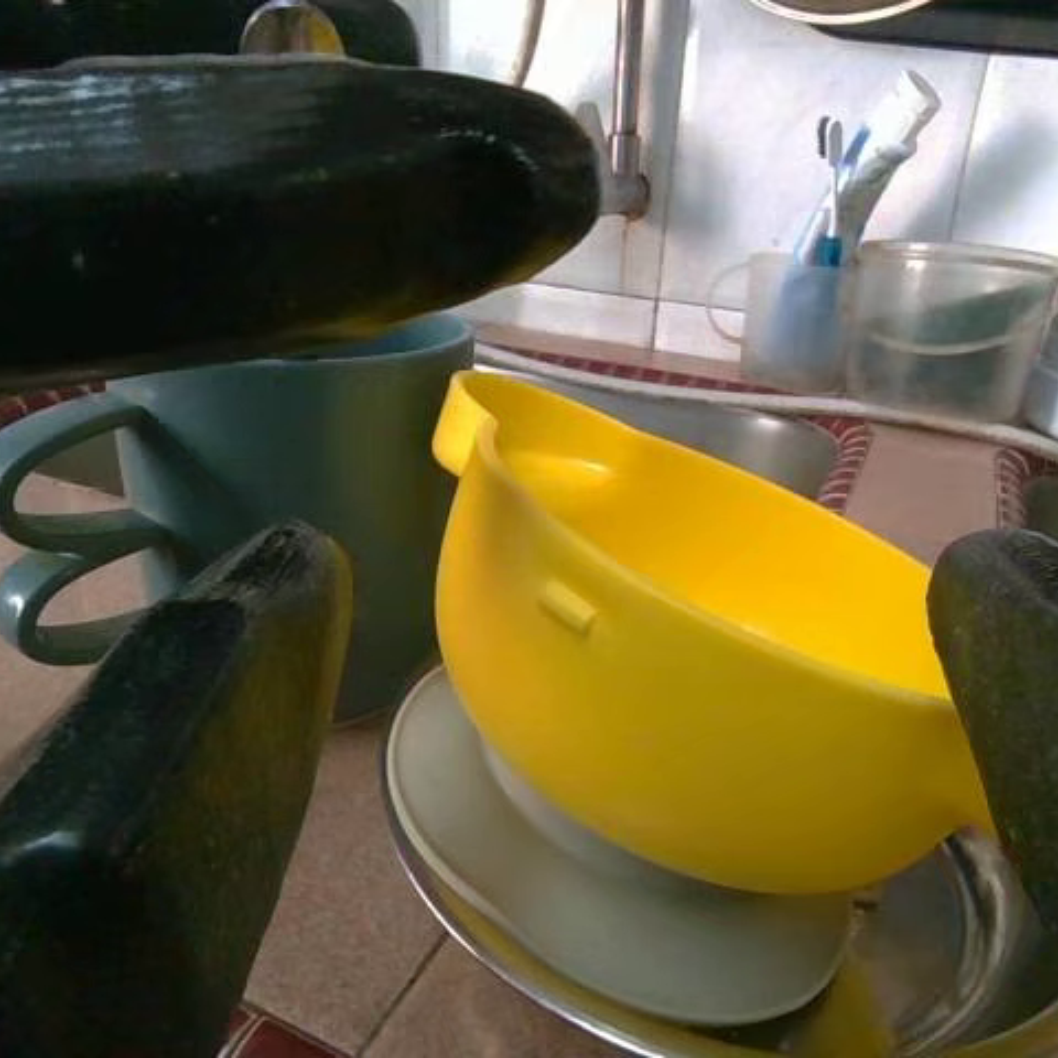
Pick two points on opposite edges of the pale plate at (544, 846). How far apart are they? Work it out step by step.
True size ~ 8.4 cm
Edge pixels: (386, 757), (812, 997)
Size in pixels = sqrt((812 - 386)**2 + (997 - 757)**2) = 489 px
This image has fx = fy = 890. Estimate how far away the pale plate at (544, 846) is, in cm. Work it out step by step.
Distance = focal length * true size / size in pixels = 890 * 8.4 / 489 = 15.3 cm
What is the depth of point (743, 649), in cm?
11.5
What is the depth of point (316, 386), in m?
0.18
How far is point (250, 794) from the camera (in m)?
0.07
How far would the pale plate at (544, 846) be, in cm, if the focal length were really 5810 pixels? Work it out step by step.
Distance = focal length * true size / size in pixels = 5810 * 8.4 / 489 = 99.8 cm
